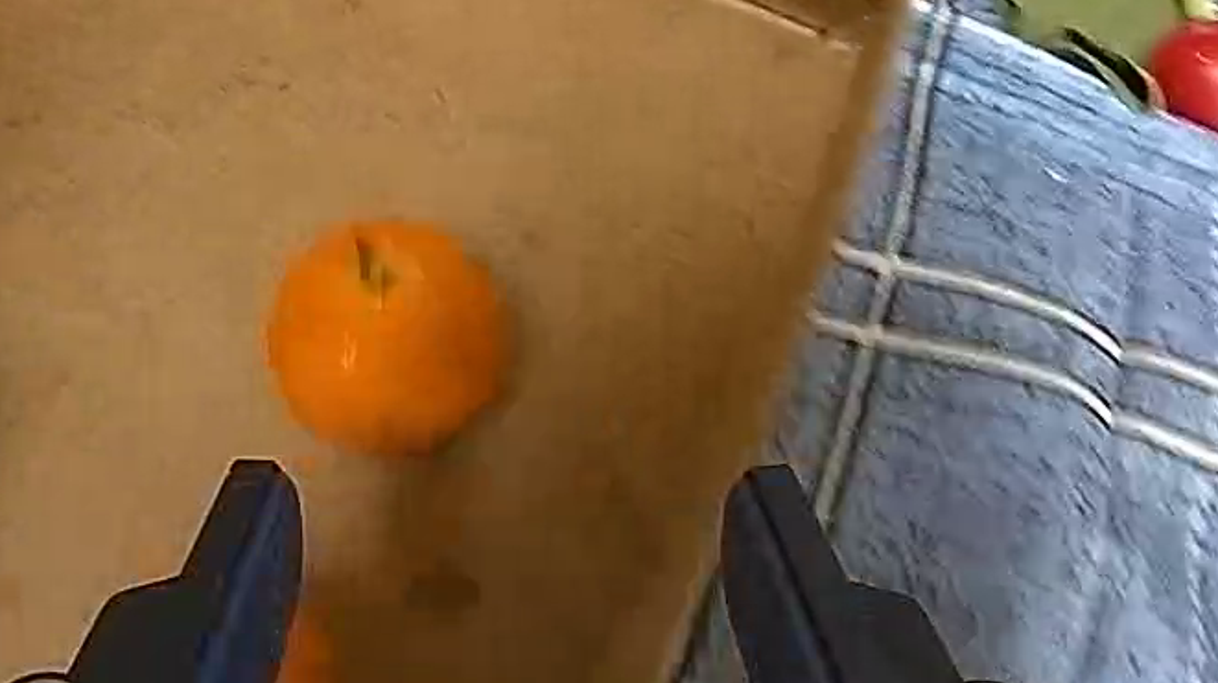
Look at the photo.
Does the left half of the photo contain less or more of the orange at [384, 334] than the right half?
=> more
After spinning the image a full circle, would the orange at [384, 334] lie left or right of centre?
=> left
